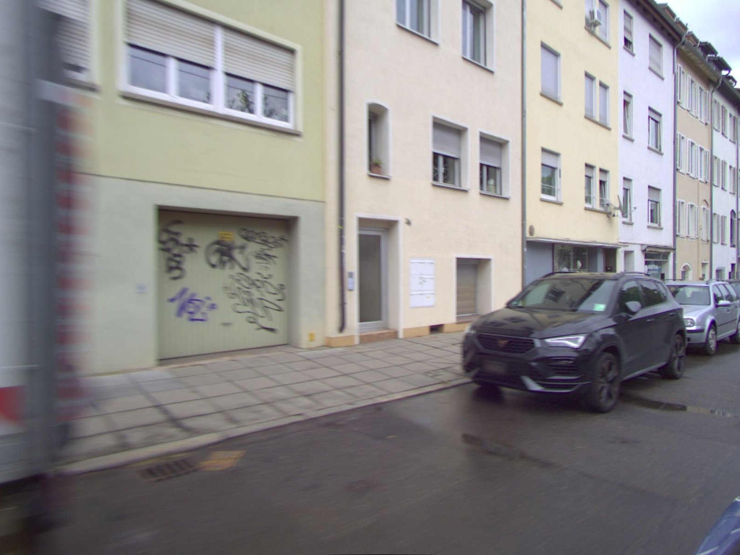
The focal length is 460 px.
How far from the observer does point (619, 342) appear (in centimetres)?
535

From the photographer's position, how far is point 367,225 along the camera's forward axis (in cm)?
939

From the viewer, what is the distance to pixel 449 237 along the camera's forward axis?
10.6m

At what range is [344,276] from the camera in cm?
853

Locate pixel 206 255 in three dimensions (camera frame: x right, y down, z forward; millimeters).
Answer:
(-2650, -338, 7518)

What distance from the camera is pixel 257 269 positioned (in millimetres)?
8114

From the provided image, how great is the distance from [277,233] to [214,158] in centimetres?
171

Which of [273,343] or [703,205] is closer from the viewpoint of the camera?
[273,343]

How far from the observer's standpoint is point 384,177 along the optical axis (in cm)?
927

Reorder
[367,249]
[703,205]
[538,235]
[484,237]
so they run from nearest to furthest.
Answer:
1. [367,249]
2. [484,237]
3. [538,235]
4. [703,205]

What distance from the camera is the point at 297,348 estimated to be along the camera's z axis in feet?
27.1

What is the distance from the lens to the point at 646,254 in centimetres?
2220

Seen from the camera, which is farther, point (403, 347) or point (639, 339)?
point (403, 347)

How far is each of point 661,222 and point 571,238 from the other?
32.9ft

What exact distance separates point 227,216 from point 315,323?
238cm

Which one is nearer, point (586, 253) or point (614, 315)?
point (614, 315)

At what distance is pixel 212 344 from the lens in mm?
7590

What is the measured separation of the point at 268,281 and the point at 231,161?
2079mm

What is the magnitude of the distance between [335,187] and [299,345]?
2864 mm

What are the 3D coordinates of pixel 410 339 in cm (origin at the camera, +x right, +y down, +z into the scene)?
(83, 124, 956)

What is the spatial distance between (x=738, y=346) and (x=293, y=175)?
34.4 feet

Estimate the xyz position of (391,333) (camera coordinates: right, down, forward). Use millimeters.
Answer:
(457, 1107, 9475)

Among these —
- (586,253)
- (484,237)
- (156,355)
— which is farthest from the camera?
(586,253)
